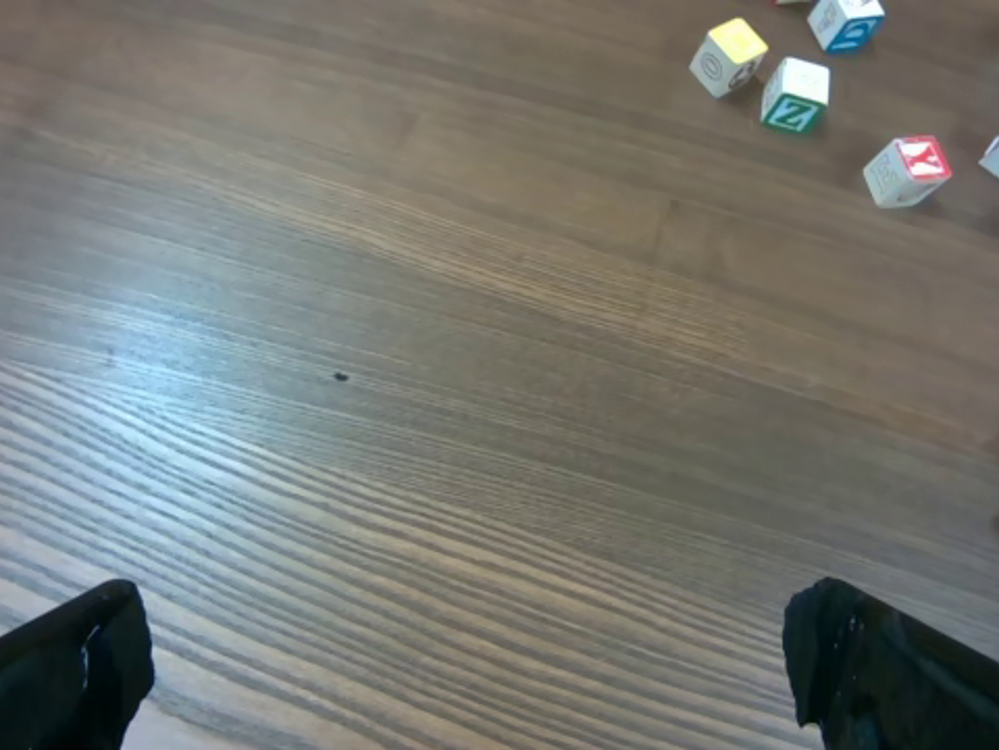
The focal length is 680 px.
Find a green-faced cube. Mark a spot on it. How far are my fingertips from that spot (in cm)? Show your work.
Where the fingertips would meet: at (473, 615), depth ≈ 9.5 cm
Green-faced cube: at (796, 101), depth ≈ 41.9 cm
Forward = object depth - fingertip depth = 41.9 - 9.5 = 32.4 cm
Right of the fingertips ≈ 19.9 cm
Down from the fingertips ≈ -20.6 cm
Straight-line distance = sqrt(forward^2 + right^2 + down^2) = sqrt(32.4^2 + 19.9^2 + (-20.6)^2) = 43.2 cm
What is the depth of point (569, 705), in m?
0.310
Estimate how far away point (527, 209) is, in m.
0.399
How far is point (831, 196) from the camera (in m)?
0.428
